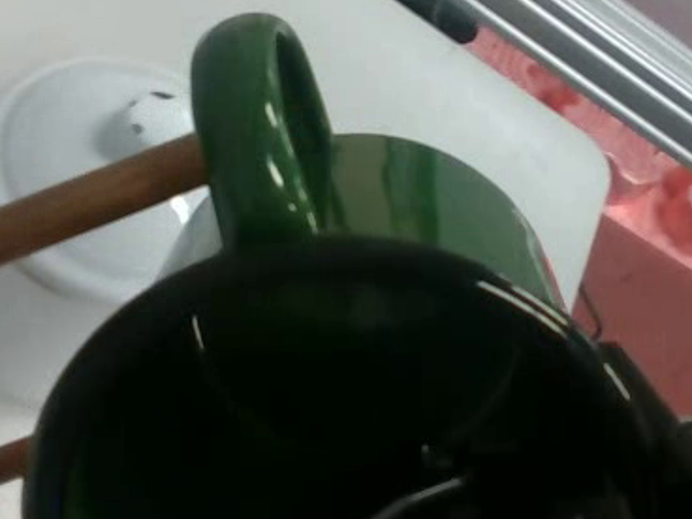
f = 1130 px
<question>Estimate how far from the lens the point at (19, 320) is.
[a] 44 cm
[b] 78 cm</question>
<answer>a</answer>
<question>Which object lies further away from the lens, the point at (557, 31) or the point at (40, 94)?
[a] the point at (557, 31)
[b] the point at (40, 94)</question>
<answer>a</answer>
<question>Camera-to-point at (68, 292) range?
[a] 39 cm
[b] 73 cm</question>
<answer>a</answer>
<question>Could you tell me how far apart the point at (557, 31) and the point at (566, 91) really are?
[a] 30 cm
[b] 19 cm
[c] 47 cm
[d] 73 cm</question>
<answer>b</answer>
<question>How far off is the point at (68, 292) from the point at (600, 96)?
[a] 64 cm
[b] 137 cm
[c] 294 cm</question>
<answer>a</answer>
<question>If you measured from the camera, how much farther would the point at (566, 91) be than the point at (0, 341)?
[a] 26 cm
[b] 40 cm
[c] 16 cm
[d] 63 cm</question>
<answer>d</answer>
